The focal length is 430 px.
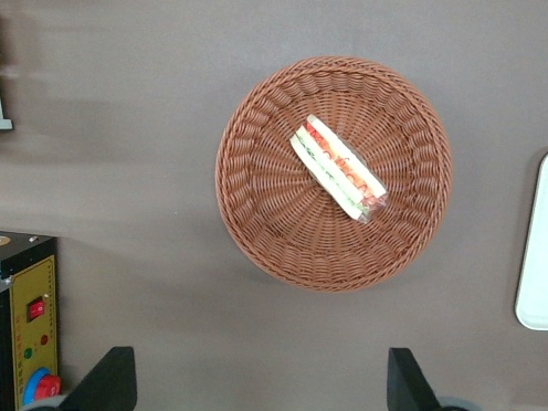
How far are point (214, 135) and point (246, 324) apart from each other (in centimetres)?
27.7

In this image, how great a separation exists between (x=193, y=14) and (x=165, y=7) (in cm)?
3.8

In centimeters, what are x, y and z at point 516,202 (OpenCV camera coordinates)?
(33.4, -0.4, 57.1)

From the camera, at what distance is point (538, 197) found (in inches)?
22.22

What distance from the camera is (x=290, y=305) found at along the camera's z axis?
622 mm

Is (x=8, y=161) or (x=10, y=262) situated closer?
(x=10, y=262)

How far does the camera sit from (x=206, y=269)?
62.1 centimetres

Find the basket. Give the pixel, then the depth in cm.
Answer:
(261, 223), 58.4 cm

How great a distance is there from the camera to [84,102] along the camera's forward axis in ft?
1.94

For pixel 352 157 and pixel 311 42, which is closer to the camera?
pixel 352 157

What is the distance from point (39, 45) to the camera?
58.2 centimetres

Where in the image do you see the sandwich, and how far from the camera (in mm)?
(338, 170), 483 mm

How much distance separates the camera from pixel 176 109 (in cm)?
58.3

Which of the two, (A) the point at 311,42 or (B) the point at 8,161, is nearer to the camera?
(A) the point at 311,42

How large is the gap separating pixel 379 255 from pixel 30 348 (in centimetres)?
47.7

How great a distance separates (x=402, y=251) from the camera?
54.8cm

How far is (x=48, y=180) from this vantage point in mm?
614

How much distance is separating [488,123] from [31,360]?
2.239ft

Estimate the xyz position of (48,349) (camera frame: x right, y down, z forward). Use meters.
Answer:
(-0.320, 0.205, 0.617)
